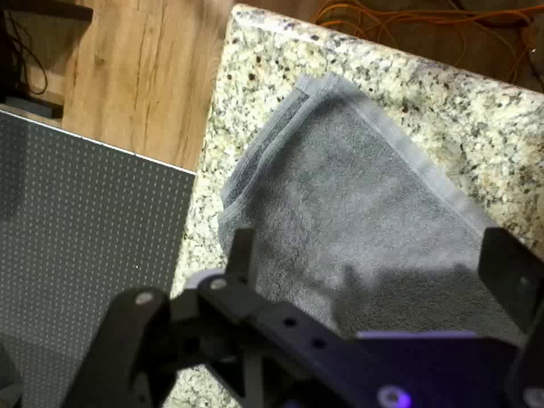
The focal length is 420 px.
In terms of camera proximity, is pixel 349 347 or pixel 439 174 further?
pixel 439 174

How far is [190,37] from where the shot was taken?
1.260 m

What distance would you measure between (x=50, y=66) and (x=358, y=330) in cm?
137.6

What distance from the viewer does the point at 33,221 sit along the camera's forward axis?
1578mm

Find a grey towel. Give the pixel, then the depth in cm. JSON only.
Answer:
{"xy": [360, 193], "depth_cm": 40.2}

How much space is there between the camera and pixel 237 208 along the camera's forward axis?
1.209 ft

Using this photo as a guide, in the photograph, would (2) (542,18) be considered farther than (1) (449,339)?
Yes

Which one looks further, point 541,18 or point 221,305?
point 541,18

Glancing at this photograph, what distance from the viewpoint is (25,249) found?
1.627m

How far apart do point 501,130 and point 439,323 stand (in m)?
0.194

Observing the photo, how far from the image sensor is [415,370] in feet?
0.278

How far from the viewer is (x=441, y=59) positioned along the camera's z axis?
3.756 feet

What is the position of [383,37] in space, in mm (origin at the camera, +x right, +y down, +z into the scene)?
(315, -470, 1161)

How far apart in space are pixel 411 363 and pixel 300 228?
0.324 meters

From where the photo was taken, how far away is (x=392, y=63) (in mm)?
373

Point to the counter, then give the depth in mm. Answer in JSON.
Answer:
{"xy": [540, 141], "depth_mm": 368}

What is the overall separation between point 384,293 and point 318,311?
72mm

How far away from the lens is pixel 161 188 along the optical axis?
1.435m

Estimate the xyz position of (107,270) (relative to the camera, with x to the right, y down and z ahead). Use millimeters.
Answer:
(-609, 247, 1583)
